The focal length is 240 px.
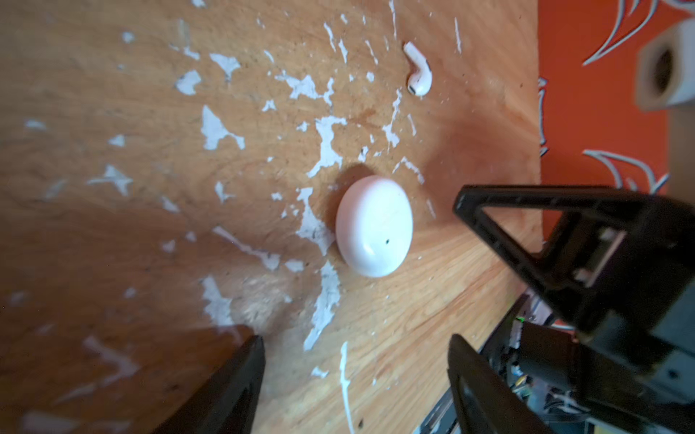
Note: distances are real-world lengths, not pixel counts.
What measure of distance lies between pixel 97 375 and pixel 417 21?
0.238 meters

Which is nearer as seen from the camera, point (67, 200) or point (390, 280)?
point (67, 200)

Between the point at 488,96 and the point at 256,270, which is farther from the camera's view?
the point at 488,96

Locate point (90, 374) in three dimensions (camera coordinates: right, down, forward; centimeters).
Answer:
(-7.2, 4.3, 6.7)

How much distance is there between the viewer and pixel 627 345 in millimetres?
104

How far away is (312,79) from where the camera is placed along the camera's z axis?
116 millimetres

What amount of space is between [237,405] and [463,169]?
0.231 meters

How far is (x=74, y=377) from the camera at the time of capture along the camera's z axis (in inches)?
2.55

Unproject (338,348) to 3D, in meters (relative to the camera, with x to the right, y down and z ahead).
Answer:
(-0.008, 0.068, 0.127)

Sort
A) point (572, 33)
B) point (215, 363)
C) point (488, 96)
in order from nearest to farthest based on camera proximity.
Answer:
point (215, 363)
point (488, 96)
point (572, 33)

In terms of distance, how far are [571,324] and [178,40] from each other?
0.658 ft

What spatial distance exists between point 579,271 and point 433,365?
0.123m

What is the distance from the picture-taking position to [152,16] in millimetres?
76

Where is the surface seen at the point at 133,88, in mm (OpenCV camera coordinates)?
(-66, -34, 73)

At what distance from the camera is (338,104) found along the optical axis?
0.127 meters

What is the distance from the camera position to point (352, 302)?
133 mm

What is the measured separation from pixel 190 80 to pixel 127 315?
0.072 metres

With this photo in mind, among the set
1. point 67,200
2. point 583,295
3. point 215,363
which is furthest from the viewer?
point 583,295

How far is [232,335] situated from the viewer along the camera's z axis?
9.2cm

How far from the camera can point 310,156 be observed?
11.5 cm

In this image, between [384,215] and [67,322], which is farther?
[384,215]

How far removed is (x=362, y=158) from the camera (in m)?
0.140

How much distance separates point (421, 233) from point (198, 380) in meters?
0.149
